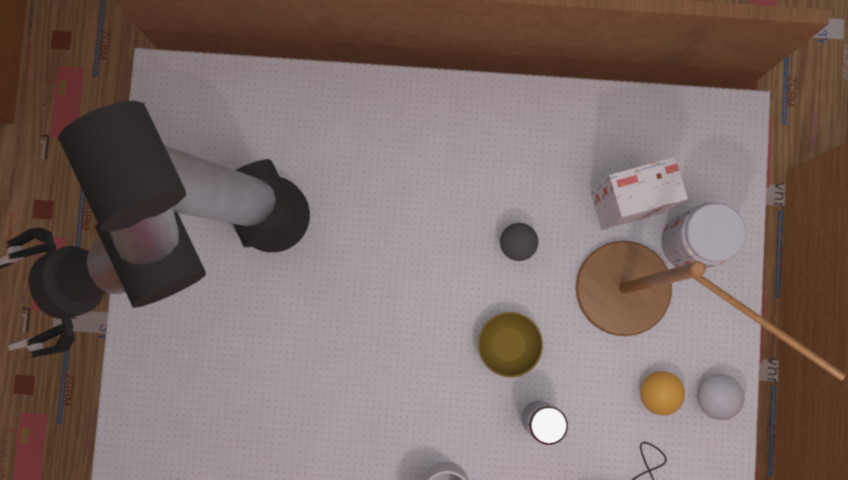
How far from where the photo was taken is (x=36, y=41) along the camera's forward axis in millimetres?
2308

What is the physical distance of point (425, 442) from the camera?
5.016 ft

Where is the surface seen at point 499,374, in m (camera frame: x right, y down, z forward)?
(0.110, 0.196, 1.503)

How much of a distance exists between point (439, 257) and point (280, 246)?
238 mm

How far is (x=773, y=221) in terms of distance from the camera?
89.00 inches

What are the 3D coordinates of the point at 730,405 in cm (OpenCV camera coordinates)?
(43.7, 23.6, 146.8)

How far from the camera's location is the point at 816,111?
2284 millimetres

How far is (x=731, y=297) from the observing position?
1.130m

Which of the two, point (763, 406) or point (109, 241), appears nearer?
point (109, 241)

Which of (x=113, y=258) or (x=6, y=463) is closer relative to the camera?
(x=113, y=258)

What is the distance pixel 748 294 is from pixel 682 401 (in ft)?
0.658

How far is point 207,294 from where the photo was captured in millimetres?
1552

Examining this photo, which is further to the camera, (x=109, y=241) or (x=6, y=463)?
(x=6, y=463)

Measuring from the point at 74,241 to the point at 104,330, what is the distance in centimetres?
20.8

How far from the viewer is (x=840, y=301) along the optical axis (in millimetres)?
1916

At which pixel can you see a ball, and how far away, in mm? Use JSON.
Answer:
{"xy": [662, 393], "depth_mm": 1471}

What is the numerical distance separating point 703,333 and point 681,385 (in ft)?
0.335

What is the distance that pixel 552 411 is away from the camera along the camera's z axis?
1.400 metres
